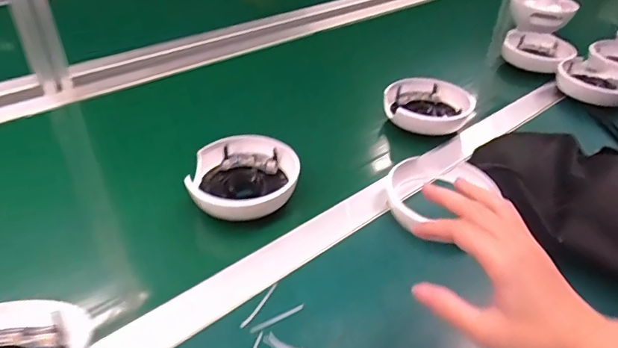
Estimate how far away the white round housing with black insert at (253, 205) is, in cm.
49.5
